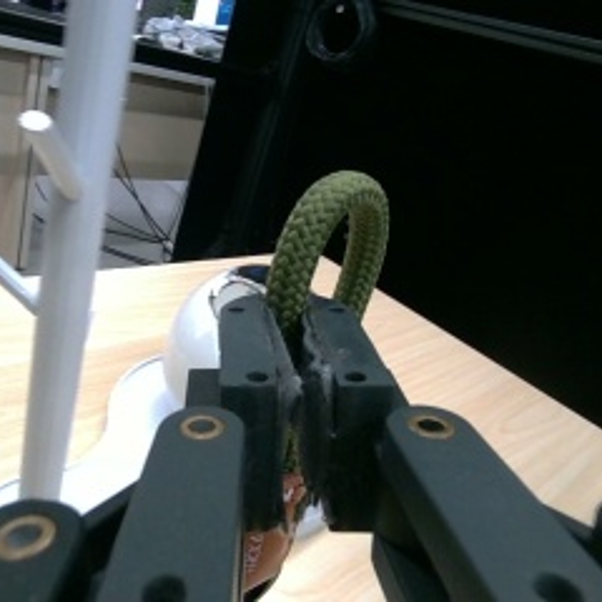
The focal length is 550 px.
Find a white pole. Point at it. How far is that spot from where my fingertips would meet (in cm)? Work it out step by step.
Where the fingertips would meet: pixel (284, 337), depth ≈ 11.4 cm
White pole: pixel (99, 31), depth ≈ 15.3 cm
Forward = object depth - fingertip depth = 15.3 - 11.4 = 3.9 cm
Right of the fingertips ≈ -4.9 cm
Down from the fingertips ≈ -8.4 cm
Distance = √(forward² + right² + down²) = √(3.9² + (-4.9)² + (-8.4)²) = 10.5 cm
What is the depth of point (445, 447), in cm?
6.7
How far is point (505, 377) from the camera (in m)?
0.552
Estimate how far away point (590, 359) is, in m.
1.107
